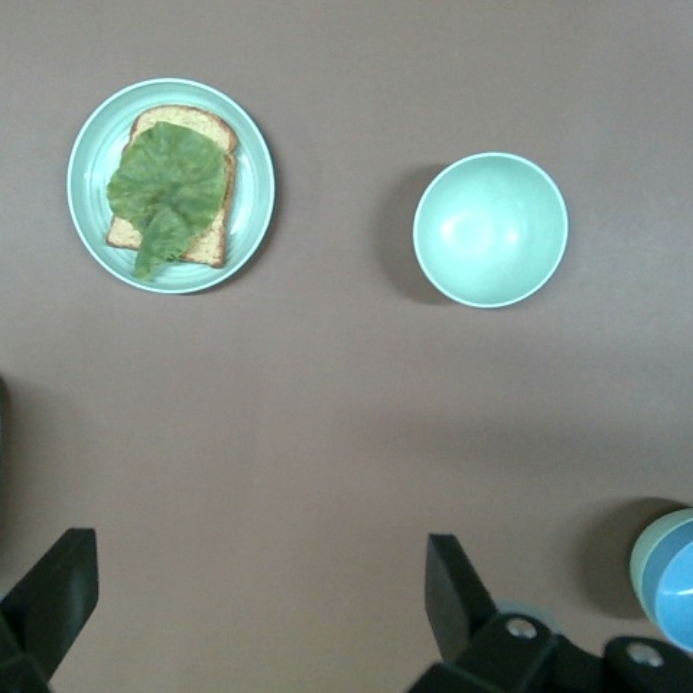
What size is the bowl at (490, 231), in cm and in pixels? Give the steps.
Real size ≈ 13.5 cm
Edges: (490, 153), (490, 306)
Apparent size = 306 - 153 = 153 px
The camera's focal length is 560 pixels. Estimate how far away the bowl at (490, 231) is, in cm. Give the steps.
Depth = focal length * real size / apparent size = 560 * 13.5 / 153 = 49.4 cm
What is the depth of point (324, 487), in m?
0.59
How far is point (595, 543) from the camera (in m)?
0.58
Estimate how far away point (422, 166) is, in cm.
54.0
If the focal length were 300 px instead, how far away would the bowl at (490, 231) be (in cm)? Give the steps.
Depth = focal length * real size / apparent size = 300 * 13.5 / 153 = 26.5 cm
